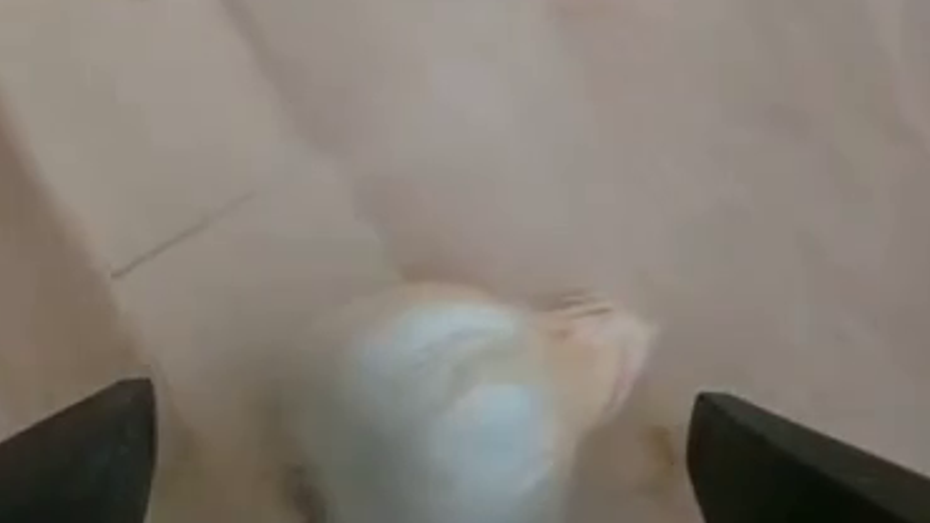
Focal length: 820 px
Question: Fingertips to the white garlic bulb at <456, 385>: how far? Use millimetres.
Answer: About 9 mm.

